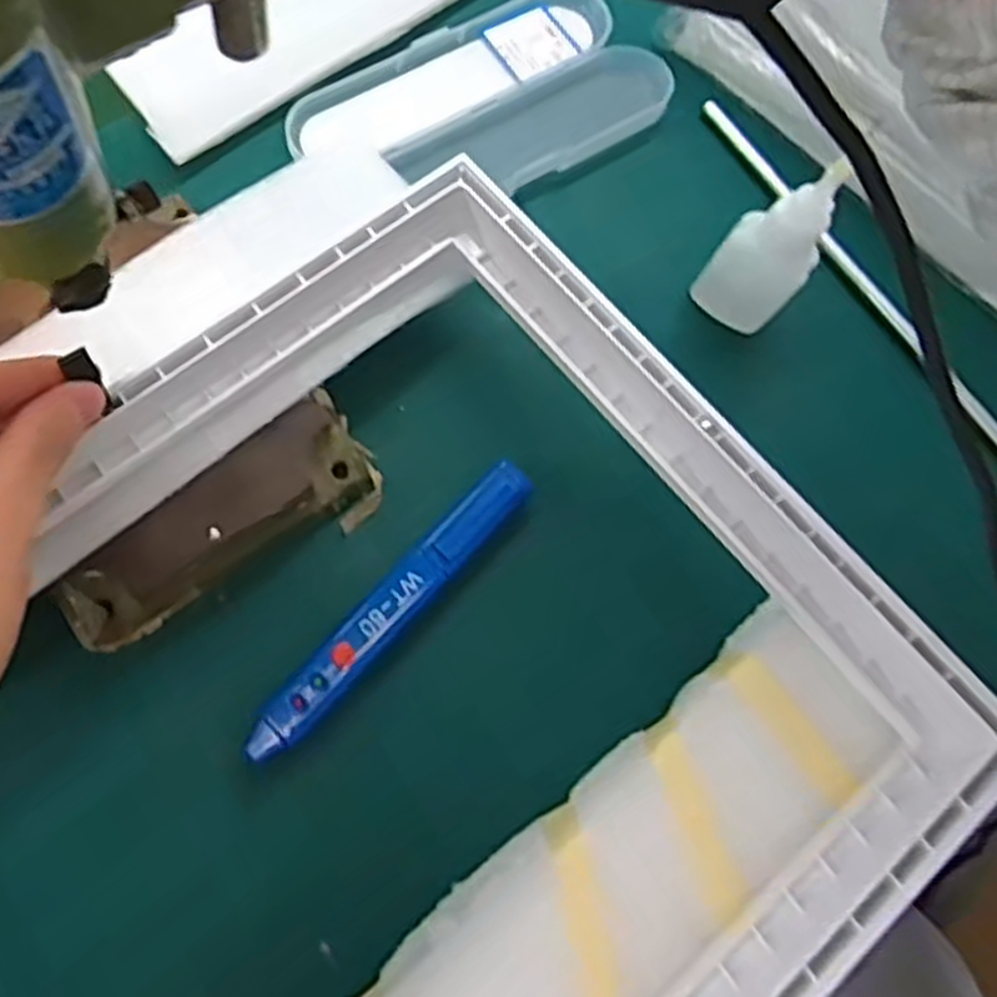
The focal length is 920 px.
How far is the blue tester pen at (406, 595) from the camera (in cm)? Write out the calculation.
Edges: (521, 469), (250, 761)
Real span across the view ≈ 15.0 cm
Apparent span = √((521 - 250)² + (761 - 469)²) = 398 px
Depth = focal length · real span / apparent span = 920 · 15.0 / 398 = 34.7 cm
